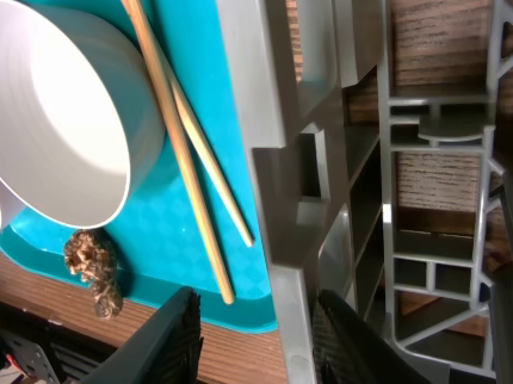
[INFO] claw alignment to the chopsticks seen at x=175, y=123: 41 millimeters to the left / 9 millimeters up
